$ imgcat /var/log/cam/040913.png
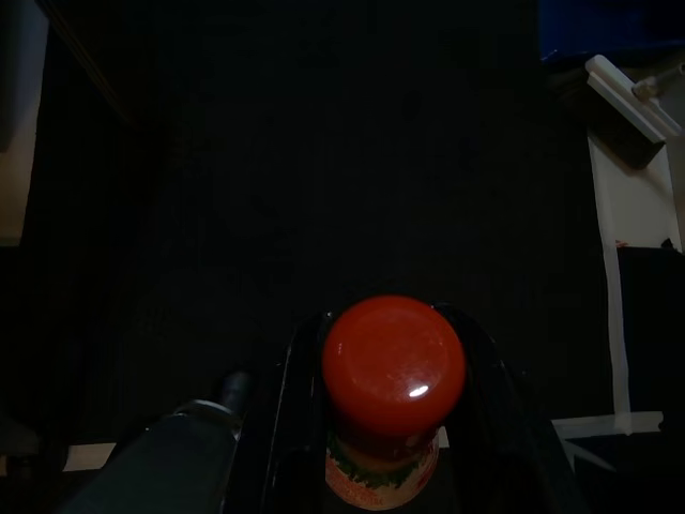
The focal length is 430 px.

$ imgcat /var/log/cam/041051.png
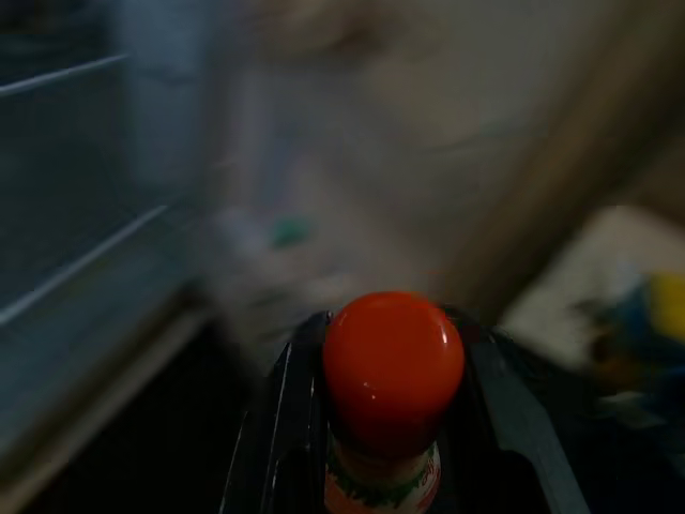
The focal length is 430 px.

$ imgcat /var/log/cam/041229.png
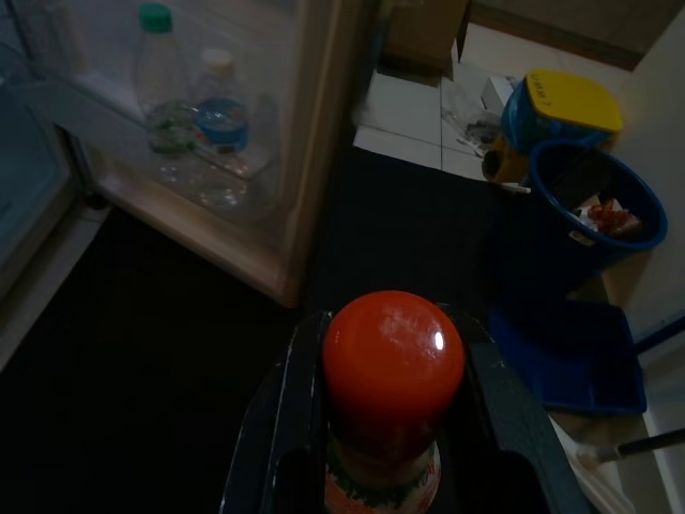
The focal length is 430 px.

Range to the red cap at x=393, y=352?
~73 millimetres.

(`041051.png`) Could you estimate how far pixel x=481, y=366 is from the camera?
~76 millimetres.

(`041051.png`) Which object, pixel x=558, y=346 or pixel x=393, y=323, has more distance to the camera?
Pixel x=558, y=346.

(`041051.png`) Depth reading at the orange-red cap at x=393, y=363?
~72 millimetres.

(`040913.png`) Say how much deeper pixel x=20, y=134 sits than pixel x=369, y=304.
~568 millimetres.

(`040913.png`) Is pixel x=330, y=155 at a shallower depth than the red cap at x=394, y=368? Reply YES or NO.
NO.

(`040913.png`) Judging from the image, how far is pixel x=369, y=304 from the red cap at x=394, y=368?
~14 millimetres.

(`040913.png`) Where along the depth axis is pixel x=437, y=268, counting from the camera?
~649 millimetres.

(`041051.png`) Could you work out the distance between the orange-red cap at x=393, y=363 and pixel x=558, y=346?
~1107 millimetres.

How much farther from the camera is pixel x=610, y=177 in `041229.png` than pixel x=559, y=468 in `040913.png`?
791 millimetres.

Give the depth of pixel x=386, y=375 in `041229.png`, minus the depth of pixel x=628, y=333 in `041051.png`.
-913 millimetres.

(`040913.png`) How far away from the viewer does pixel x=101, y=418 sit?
~591 millimetres.

